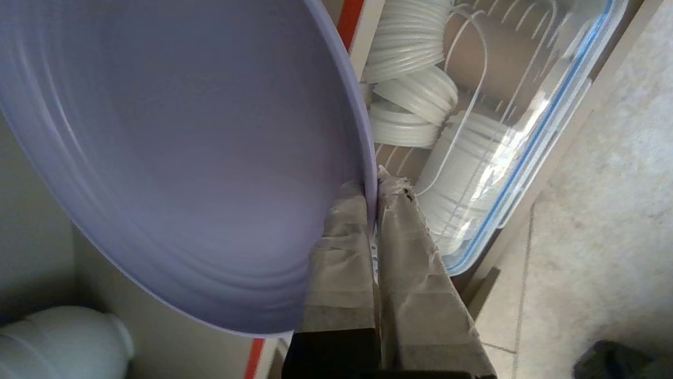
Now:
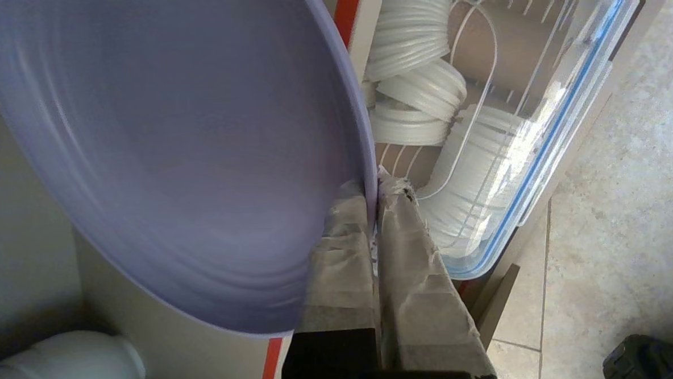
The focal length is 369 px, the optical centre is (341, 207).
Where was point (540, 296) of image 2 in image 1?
[519, 300]
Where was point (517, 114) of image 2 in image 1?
[502, 122]
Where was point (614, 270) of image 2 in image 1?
[588, 278]
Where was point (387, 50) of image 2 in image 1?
[386, 54]
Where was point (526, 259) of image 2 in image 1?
[506, 264]
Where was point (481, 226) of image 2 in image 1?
[463, 226]
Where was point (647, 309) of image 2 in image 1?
[617, 317]
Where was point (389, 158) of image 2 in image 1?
[381, 158]
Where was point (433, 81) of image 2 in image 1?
[427, 87]
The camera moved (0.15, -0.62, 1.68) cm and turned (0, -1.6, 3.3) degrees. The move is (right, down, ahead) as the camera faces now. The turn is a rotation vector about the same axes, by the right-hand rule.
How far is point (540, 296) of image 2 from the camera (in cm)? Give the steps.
Match in image 1: (519, 300)
Lens distortion: small
Without the rotation = (519, 300) rotated by (0, 1.6, -3.3) degrees = (537, 290)
Disparity in y = 290 - 296 = -6 px, too small to triangulate
Estimated depth ≈ 64.1 cm
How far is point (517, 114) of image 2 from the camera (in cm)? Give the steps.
Match in image 1: (502, 122)
Lens distortion: small
Without the rotation = (502, 122) rotated by (0, 1.6, -3.3) degrees = (509, 111)
Disparity in x = 509 - 517 = -8 px, too small to triangulate
Estimated depth ≈ 30.5 cm
